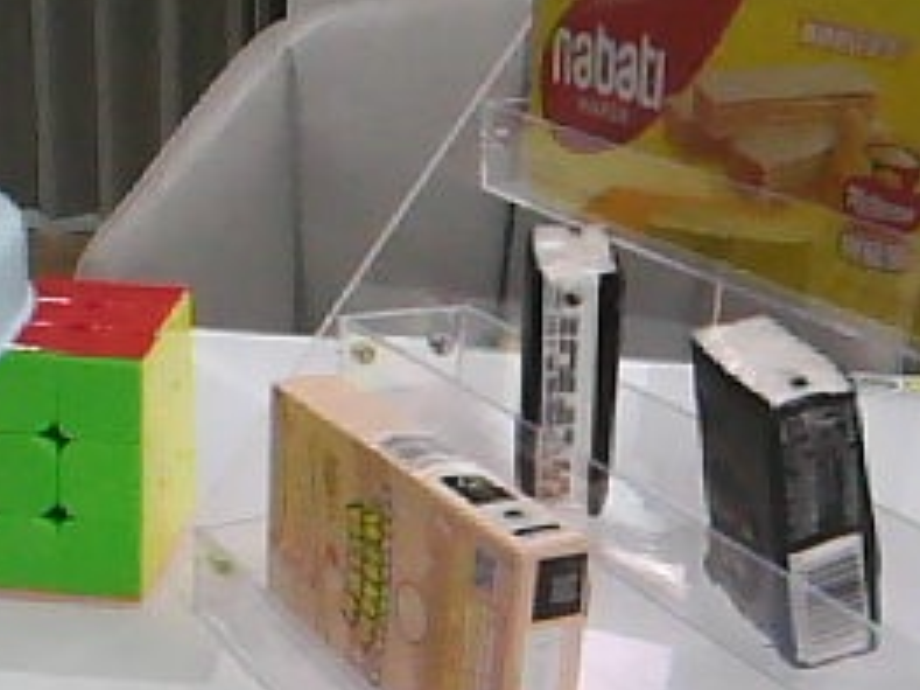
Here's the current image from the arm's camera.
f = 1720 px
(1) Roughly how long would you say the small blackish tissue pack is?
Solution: 0.083 m
